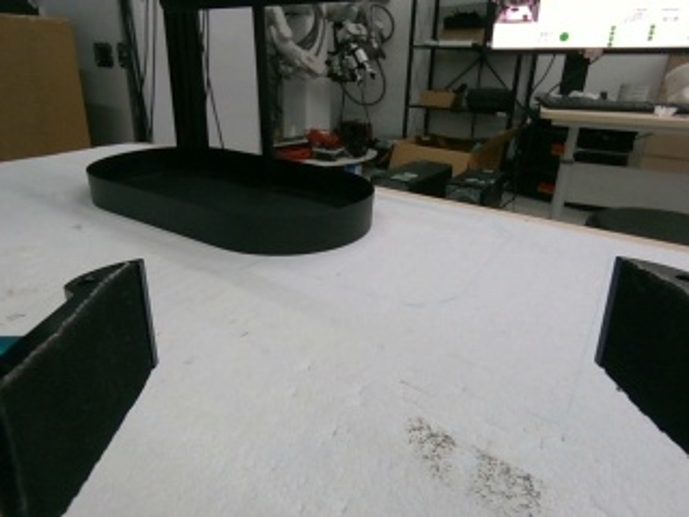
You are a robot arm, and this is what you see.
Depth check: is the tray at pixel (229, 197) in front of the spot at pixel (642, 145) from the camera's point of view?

Yes.

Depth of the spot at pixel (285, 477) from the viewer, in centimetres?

16.1 cm.

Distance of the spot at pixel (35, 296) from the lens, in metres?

0.268 m.

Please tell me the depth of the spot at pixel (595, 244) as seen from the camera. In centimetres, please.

37.3 cm.

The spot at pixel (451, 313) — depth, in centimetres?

26.6 cm.

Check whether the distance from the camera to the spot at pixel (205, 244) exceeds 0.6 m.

No.

